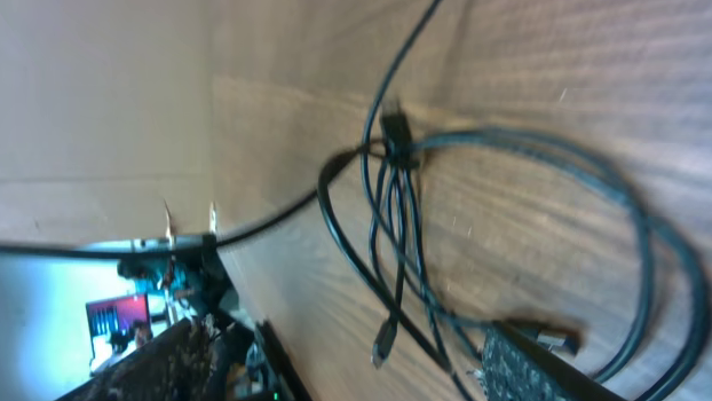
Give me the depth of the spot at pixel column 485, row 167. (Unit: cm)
20.3 cm
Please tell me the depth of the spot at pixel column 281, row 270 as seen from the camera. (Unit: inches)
20.2 in
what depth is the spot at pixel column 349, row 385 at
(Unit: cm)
36.2 cm
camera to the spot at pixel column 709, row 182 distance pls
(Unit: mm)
125 mm
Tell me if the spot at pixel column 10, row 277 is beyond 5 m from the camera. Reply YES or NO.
NO
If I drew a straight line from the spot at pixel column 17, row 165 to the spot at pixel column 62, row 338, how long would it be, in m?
2.530 m
